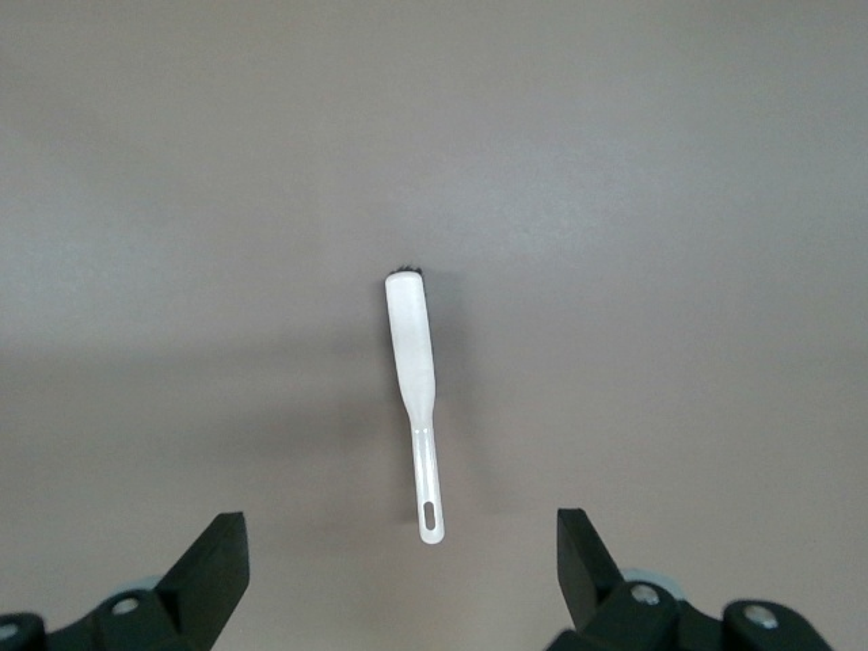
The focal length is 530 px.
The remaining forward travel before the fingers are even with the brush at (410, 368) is 0.37 meters.
